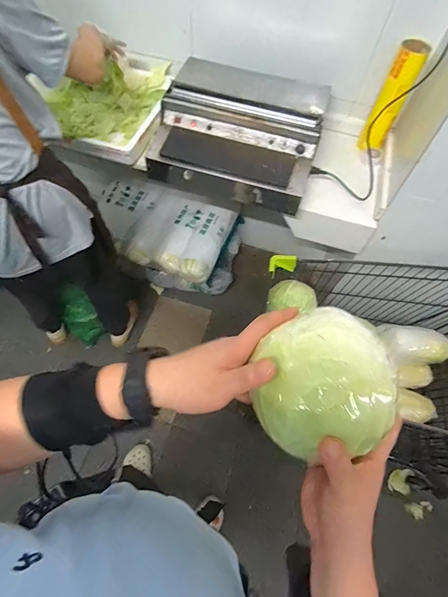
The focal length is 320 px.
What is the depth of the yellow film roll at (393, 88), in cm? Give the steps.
Opposite edges: (420, 39), (364, 150)
True span: about 39.3 cm
Span in the image = sqrt((420 - 364)^2 + (150 - 39)^2) = 124 px
Distance from the camera = focal length * true span / span in the image = 320 * 39.3 / 124 = 101.4 cm
